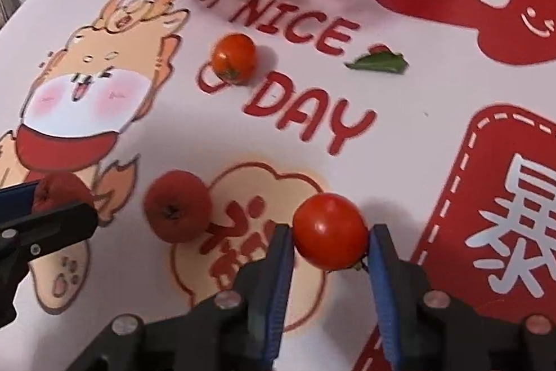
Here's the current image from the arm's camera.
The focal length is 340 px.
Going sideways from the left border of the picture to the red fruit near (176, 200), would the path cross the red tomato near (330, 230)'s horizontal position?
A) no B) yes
A

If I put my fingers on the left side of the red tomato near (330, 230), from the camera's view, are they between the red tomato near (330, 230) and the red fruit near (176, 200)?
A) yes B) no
A

